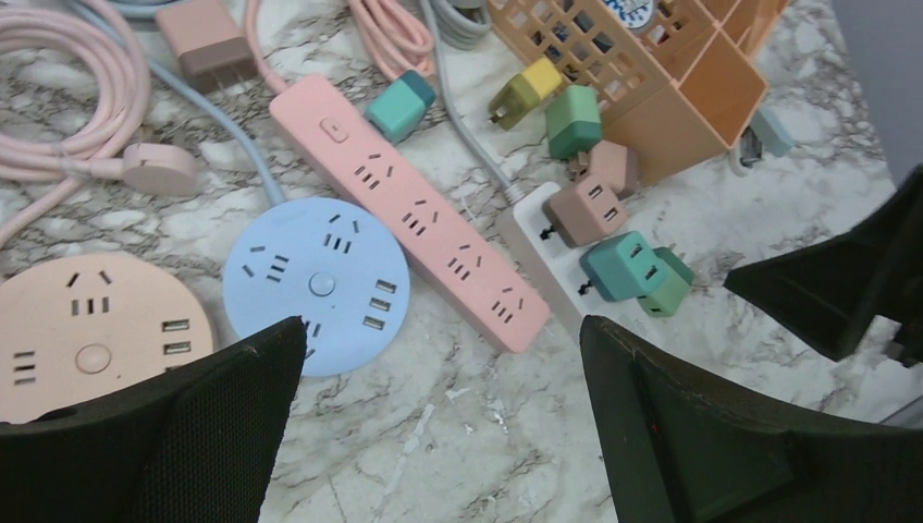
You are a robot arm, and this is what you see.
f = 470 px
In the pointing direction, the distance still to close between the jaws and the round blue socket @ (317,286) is 9.0 centimetres.
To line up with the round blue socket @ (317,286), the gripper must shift left.
